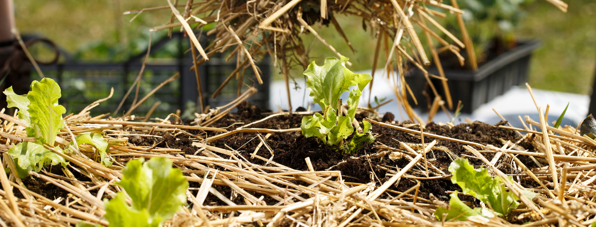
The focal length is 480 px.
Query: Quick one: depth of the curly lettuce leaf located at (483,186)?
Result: 0.466 m.
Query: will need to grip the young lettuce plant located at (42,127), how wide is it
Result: 0.097 m.
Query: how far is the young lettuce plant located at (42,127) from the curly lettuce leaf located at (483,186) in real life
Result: 0.445 m.
